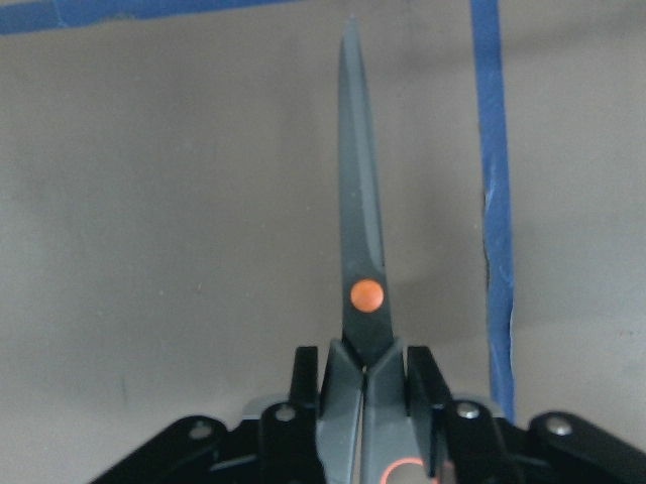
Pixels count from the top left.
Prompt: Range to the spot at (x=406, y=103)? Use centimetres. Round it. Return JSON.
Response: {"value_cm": 18}

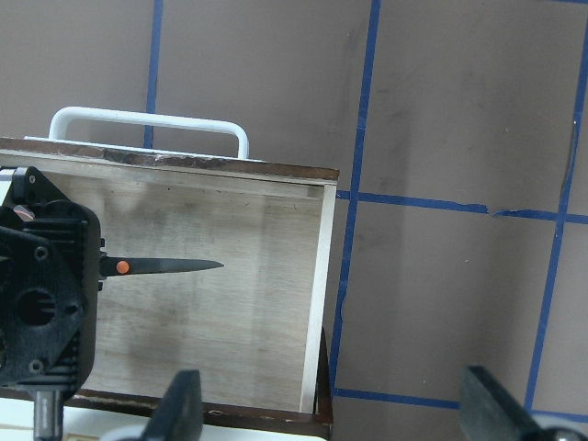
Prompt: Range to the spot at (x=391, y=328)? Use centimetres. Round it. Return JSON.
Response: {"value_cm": 51}

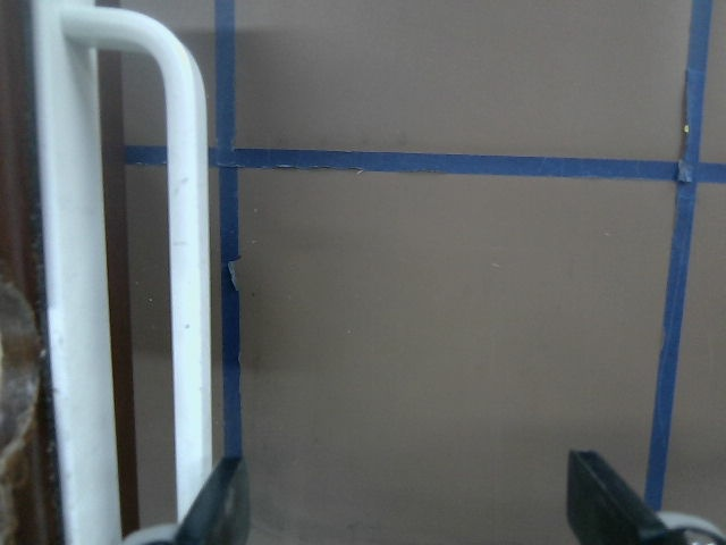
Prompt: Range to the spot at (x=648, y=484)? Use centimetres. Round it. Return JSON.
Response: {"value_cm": 29}

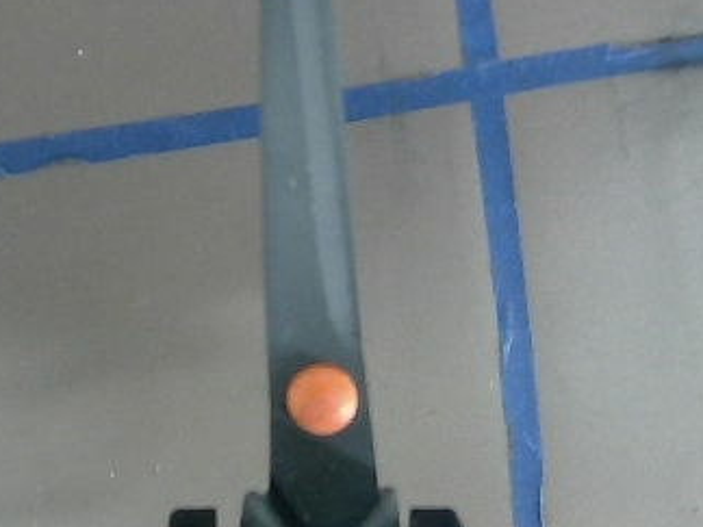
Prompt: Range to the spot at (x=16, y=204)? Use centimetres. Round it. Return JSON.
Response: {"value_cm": 30}

